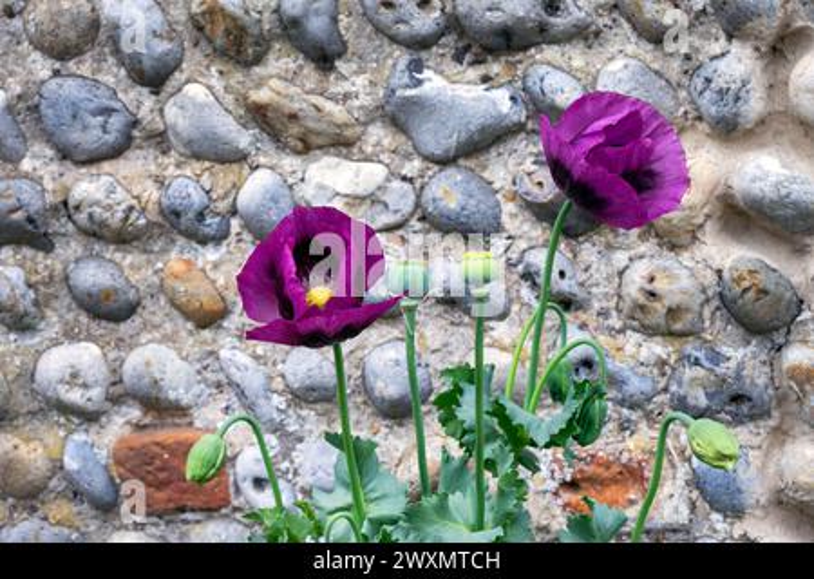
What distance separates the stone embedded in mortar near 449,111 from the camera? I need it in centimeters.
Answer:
182.9 centimeters
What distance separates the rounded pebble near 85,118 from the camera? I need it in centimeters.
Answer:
188.6 centimeters
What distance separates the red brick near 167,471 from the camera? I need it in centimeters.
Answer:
190.9 centimeters
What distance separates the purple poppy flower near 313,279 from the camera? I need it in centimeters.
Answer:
124.0 centimeters
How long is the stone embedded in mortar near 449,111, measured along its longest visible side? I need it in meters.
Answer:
0.133 meters
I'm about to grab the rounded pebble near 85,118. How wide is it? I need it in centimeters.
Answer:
7.8 centimeters
